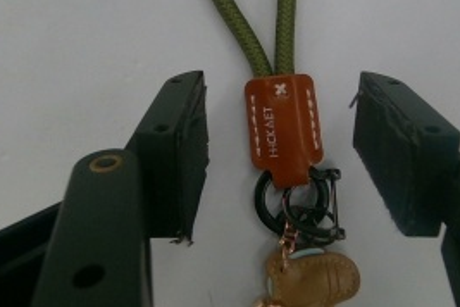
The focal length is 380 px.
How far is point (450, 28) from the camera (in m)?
0.158
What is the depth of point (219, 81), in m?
0.146
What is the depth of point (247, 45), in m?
0.142
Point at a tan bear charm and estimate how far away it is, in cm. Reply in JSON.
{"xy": [317, 281], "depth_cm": 13.9}
